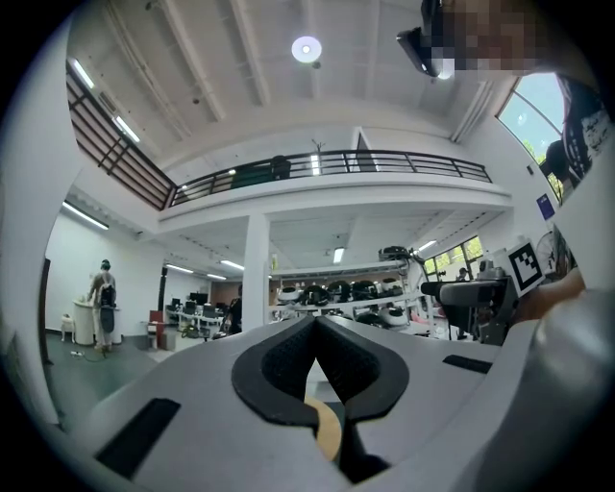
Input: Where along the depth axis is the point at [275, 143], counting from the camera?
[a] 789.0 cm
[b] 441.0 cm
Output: b
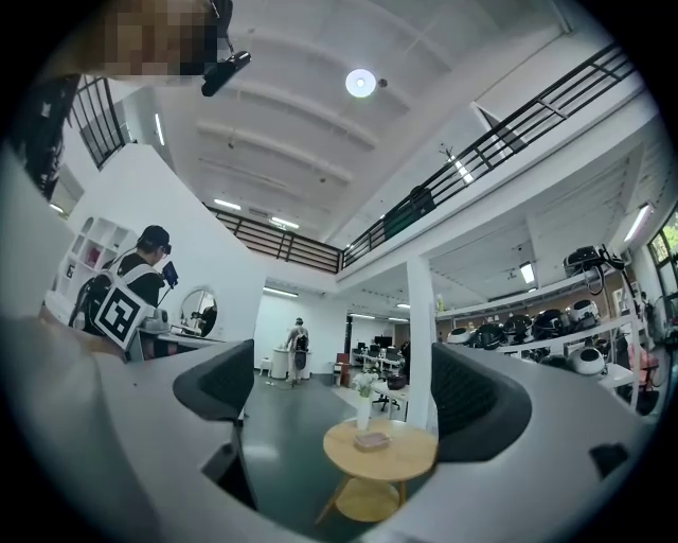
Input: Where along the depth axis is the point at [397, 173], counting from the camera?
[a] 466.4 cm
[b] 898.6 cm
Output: a
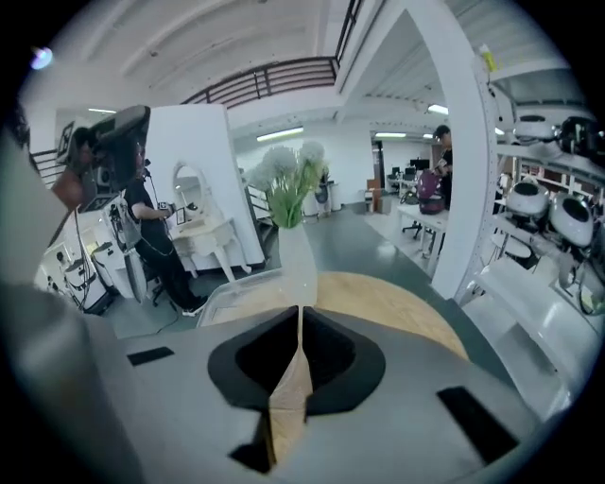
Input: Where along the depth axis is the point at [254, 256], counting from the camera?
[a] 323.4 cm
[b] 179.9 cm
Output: b
